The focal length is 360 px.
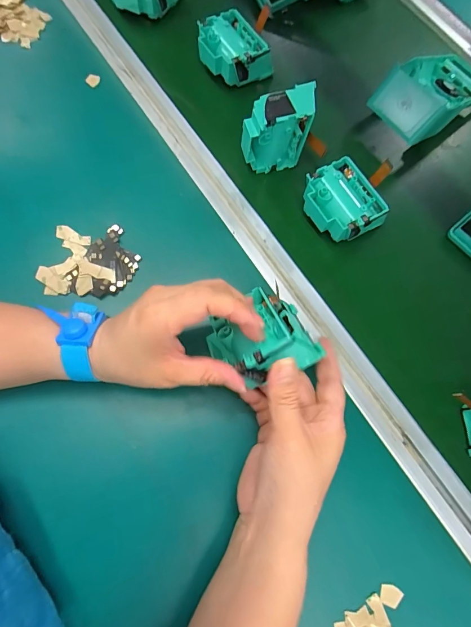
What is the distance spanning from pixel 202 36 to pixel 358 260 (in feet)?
1.04

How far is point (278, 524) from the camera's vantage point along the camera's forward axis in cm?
22.6

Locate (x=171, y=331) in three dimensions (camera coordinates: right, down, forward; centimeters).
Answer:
(-4.2, 1.2, 23.6)

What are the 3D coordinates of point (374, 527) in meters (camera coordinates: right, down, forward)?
(0.117, 0.181, 0.300)

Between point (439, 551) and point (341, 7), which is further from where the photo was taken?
point (341, 7)

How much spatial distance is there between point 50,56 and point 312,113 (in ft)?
1.11

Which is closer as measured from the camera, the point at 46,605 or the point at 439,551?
the point at 46,605

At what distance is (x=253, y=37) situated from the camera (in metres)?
0.42

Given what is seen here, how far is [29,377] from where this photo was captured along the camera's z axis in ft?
0.93

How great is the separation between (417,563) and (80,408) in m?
0.32

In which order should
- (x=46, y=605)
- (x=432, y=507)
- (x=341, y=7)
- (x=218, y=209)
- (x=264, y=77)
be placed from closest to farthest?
(x=46, y=605) < (x=432, y=507) < (x=218, y=209) < (x=264, y=77) < (x=341, y=7)

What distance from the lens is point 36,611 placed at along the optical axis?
224mm

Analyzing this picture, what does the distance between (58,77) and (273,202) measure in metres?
0.30

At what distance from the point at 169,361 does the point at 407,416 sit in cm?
23.0

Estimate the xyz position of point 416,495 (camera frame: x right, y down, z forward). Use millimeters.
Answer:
(158, 158, 310)

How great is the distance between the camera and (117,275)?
34.3 cm

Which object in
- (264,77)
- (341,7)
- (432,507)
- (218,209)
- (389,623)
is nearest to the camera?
(389,623)

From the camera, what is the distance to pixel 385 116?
41.6 centimetres

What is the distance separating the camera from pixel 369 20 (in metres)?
0.49

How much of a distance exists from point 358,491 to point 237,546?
126 millimetres

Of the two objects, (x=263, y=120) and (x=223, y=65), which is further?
(x=223, y=65)

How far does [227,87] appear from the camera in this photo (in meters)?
0.44

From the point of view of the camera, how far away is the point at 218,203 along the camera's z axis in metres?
0.38
